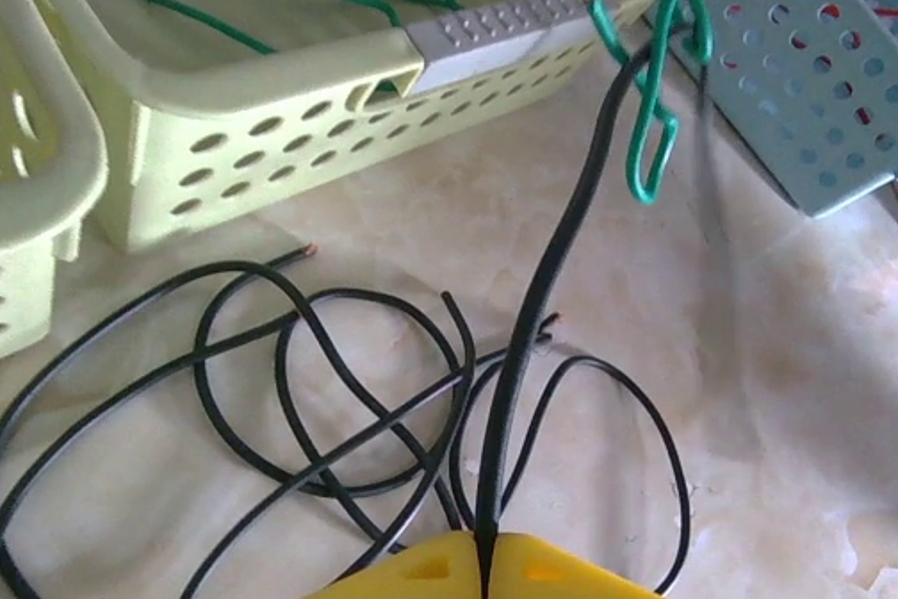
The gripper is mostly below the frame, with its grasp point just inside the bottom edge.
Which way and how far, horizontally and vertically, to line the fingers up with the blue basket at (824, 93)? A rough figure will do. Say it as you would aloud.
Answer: Right: fifteen centimetres / up: two centimetres
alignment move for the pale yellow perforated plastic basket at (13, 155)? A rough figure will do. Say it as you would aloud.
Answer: Left: nine centimetres / up: four centimetres
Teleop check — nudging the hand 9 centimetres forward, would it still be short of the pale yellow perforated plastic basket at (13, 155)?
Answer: No
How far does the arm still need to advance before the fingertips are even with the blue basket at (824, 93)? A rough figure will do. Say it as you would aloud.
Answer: Twenty-six centimetres
